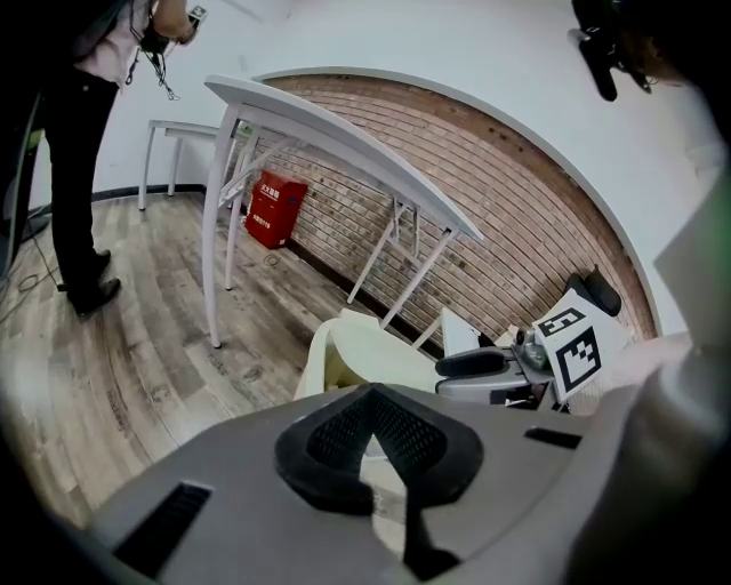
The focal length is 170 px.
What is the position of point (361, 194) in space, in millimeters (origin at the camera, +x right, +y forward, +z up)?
(-37, 1005, 636)

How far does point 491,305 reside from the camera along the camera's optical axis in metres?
0.903

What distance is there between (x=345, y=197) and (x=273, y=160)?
854mm

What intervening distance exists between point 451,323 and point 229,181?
2553mm

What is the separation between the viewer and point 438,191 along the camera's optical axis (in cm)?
34.4

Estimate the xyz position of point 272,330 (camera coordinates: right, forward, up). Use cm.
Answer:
(-42.5, 70.7, -16.3)

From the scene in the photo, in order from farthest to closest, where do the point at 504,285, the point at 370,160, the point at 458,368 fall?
1. the point at 504,285
2. the point at 370,160
3. the point at 458,368

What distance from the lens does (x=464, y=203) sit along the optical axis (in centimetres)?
80.6

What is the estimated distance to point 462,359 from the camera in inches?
8.73

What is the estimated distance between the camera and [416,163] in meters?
0.829

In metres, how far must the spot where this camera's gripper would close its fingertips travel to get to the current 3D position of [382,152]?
0.334

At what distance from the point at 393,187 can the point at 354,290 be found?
767 mm

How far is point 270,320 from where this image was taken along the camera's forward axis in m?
0.744

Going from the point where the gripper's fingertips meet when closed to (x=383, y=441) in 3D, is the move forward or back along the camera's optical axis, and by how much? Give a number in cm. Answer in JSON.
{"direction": "back", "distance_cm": 2.3}

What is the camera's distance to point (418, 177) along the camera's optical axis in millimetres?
306

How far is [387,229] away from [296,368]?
816mm

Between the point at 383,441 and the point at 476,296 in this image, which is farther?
the point at 476,296

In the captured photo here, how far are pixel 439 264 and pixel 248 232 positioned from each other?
1.495m

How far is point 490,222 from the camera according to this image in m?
0.779

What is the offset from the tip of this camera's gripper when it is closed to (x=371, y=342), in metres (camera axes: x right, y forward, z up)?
(0.003, 0.286, -0.059)

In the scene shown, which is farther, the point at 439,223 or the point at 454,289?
the point at 454,289

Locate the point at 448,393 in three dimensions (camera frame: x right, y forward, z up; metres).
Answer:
(0.089, 0.164, -0.110)

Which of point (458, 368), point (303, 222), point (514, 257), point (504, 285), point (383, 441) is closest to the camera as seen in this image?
point (383, 441)

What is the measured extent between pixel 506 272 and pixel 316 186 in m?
1.355

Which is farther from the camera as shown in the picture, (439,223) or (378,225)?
(378,225)

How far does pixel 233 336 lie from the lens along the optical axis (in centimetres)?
58.5

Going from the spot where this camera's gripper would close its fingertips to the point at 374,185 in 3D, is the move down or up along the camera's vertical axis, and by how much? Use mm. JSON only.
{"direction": "up", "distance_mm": 553}
